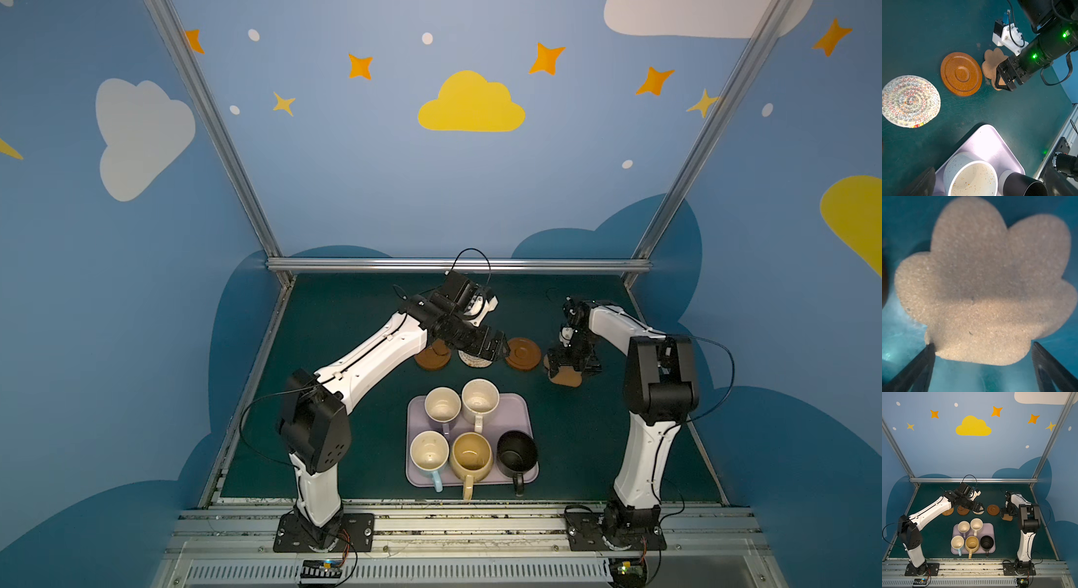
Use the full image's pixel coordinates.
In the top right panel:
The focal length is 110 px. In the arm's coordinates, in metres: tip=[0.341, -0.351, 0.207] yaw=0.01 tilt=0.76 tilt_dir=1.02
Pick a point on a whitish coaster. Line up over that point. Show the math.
Whitish coaster: pixel (909, 101)
Where the gripper would land: (951, 143)
Offset right in the picture ≈ -0.089 m
Offset up in the picture ≈ 0.086 m
Picture right, in the arm's axes = (cos(yaw), sin(yaw)) = (cos(0.01), sin(0.01)) = (1.000, 0.010)
Picture up, in the arm's axes = (-sin(yaw), cos(yaw)) = (-0.010, 1.000)
Move = offset right · picture right + offset up · picture up = -0.089 · (1.000, 0.010) + 0.086 · (-0.010, 1.000) = (-0.090, 0.085) m
Goal = tip + move = (0.341, -0.351) + (-0.090, 0.085) = (0.251, -0.266) m
Distance to move = √((-0.090)² + 0.085²) = 0.124 m
Already lined up (within 0.02 m)? 0.124 ≥ 0.02, so no
